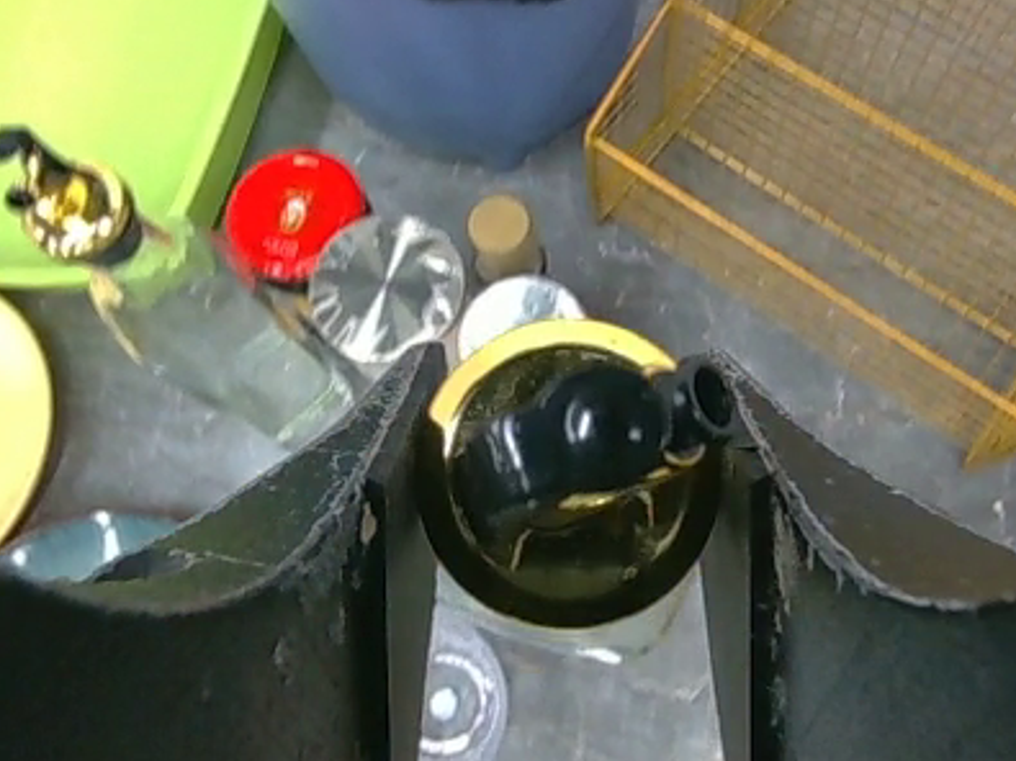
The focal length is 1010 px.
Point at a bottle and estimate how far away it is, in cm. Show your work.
Pixel: (171, 296)
Edge pixels: (114, 331), (209, 234)
Span in pixels = √((209 − 114)² + (331 − 234)²) = 136 px
Real span ≈ 5.3 cm
Distance = focal length × real span ÷ span in pixels = 1010 × 5.3 ÷ 136 = 39.4 cm
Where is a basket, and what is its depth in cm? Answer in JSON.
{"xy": [994, 16], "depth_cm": 66.1}
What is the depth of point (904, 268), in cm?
59.7
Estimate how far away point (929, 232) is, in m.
0.606
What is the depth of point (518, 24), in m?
0.470
